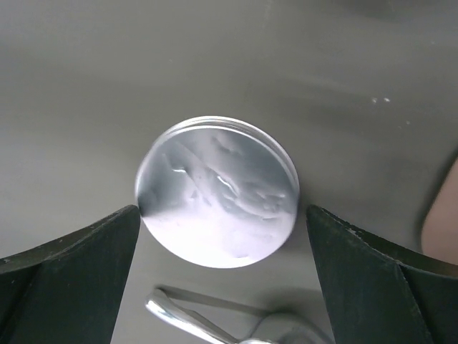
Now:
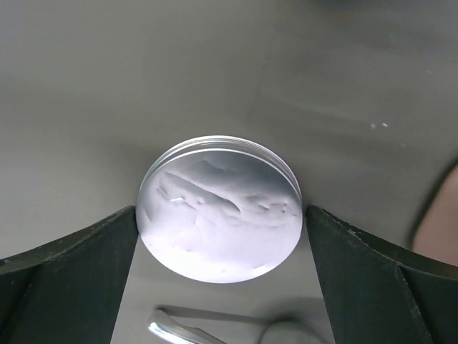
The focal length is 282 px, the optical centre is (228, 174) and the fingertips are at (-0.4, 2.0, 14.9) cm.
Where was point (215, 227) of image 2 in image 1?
[210, 207]
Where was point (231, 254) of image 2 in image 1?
[224, 239]
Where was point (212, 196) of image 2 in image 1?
[212, 174]
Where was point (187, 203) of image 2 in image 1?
[188, 176]
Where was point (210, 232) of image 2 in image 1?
[206, 212]
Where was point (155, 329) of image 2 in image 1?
[153, 308]
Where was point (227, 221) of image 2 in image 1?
[222, 204]
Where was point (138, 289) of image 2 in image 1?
[139, 266]
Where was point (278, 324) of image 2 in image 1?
[275, 315]
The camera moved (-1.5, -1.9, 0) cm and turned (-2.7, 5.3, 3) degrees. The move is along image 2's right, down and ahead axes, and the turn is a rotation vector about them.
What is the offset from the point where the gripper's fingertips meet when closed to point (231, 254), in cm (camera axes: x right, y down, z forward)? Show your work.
In image 1: (224, 239)
Lens distortion: small
With the camera's turn undone = (224, 239) rotated by (2.7, -5.3, -3) degrees = (201, 226)
Parallax in x = 201 - 231 = -30 px
Pixels from centre = 201 - 228 = -27 px
Depth = (focal length * move right - pixels from centre * move ahead) / parallax = (282 * (-1.5) - (-27) * 0) / (-30) = (-423 - 0) / (-30) = -423 / (-30) = 14.1 cm
Right of the camera = (x - centre x) * depth / focal length = (231 - 228) * 14.1 / 282 = 0.1 cm
Down from the camera = (y - centre y) * depth / focal length = (254 - 174) * 14.1 / 282 = 4.0 cm
Offset = (right, down, depth) - fingertips = (0.1, 4.0, 14.1) - (-0.4, 2.0, 14.9) = (0.5, 2.0, -0.8) cm
Between the fingers? yes
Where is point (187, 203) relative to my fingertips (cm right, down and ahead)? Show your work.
In image 1: (188, 176)
Lens distortion: small
With the camera's turn undone = (188, 176) rotated by (2.7, -5.3, -3) degrees = (161, 165)
Parallax in y = 165 - 203 = -38 px
Pixels from centre = 165 - 174 = -9 px
Depth = (focal length * move down - pixels from centre * move ahead) / parallax = (282 * (-1.9) - (-9) * 0) / (-38) = (-535.8 - 0) / (-38) = -535.8 / (-38) = 14.1 cm
Right of the camera = (x - centre x) * depth / focal length = (187 - 228) * 14.1 / 282 = -2.1 cm
Down from the camera = (y - centre y) * depth / focal length = (203 - 174) * 14.1 / 282 = 1.4 cm
Offset = (right, down, depth) - fingertips = (-2.1, 1.4, 14.1) - (-0.4, 2.0, 14.9) = (-1.7, -0.6, -0.8) cm
Between the fingers? yes
